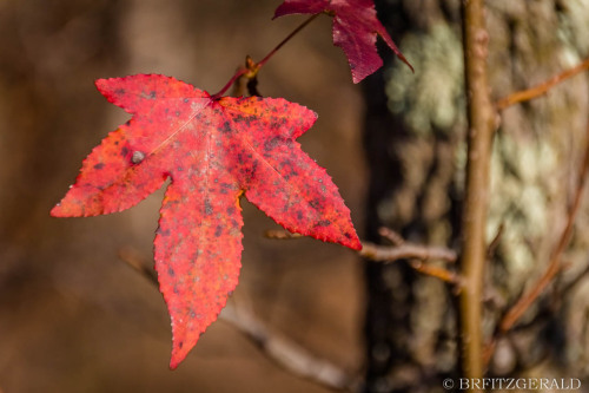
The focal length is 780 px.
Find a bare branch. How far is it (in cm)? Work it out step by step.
Pixel: (406, 253)
Endpoints: (359, 251), (456, 255)
Apparent span = sqrt((456 - 359)^2 + (255 - 251)^2) = 97 px
Real span: about 3.8 cm
Depth = focal length * real span / apparent span = 780 * 3.8 / 97 = 30.6 cm
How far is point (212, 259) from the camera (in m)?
0.27
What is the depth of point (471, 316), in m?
0.30
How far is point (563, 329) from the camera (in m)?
0.41
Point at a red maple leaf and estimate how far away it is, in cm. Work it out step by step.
Pixel: (206, 185)
Endpoints: (105, 138), (359, 247)
Apparent span = sqrt((359 - 105)^2 + (247 - 138)^2) = 276 px
Real span: about 9.8 cm
Depth = focal length * real span / apparent span = 780 * 9.8 / 276 = 27.7 cm
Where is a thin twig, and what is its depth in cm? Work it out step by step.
Pixel: (267, 340)
Endpoints: (119, 253), (355, 390)
Apparent span = sqrt((355 - 119)^2 + (390 - 253)^2) = 273 px
Real span: about 14.5 cm
Depth = focal length * real span / apparent span = 780 * 14.5 / 273 = 41.4 cm
